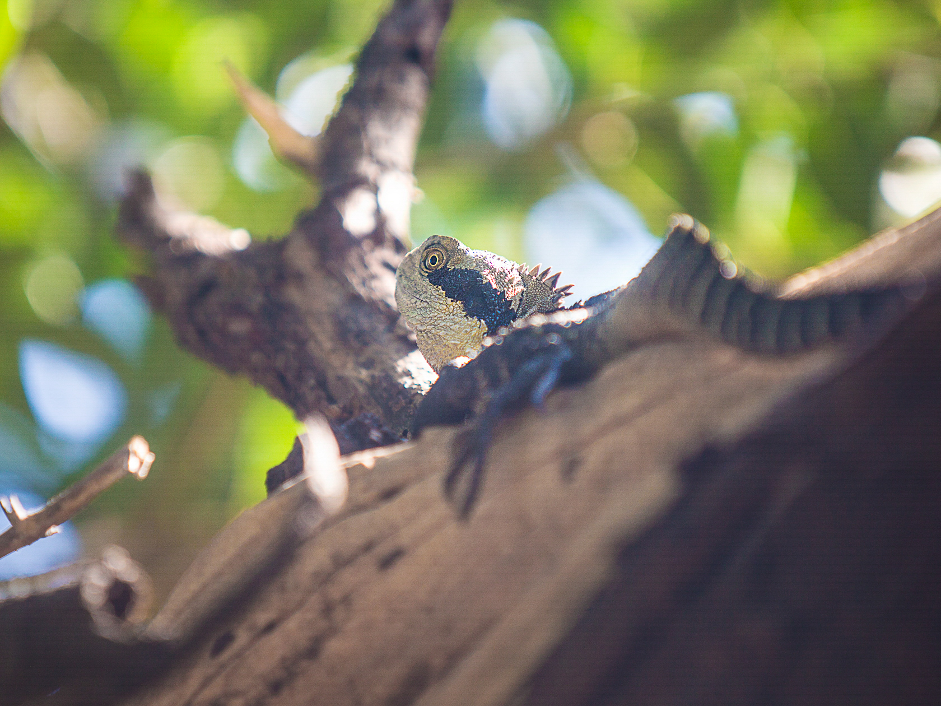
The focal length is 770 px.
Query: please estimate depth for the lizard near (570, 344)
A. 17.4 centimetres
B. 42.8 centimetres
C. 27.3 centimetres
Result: C.
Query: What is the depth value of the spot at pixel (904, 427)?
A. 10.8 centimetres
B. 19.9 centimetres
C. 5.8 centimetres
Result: B.
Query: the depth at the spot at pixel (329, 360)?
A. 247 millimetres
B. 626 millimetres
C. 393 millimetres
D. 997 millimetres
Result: C.
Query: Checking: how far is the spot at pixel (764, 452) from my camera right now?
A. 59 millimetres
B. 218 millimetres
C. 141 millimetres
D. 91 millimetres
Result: B.
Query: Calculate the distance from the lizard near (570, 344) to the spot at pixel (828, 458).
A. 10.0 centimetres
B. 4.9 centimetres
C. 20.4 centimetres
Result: A.
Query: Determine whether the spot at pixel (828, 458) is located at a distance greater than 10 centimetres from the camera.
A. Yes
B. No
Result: A.
